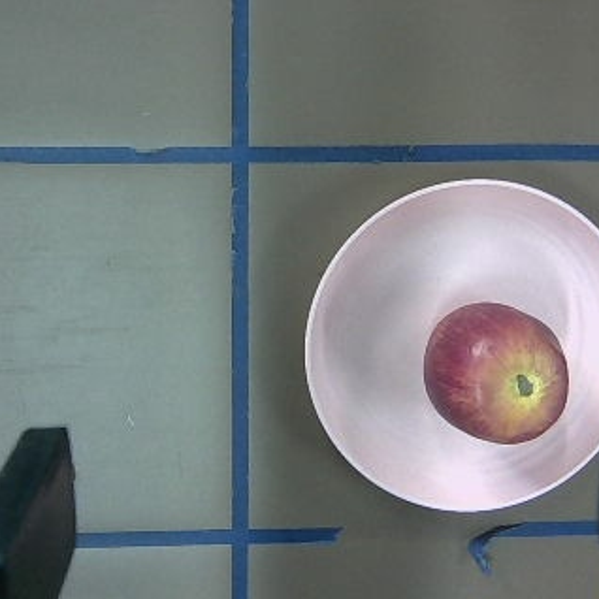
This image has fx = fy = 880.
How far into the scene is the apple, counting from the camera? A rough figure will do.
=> 46 cm
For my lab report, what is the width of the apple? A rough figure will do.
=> 8 cm
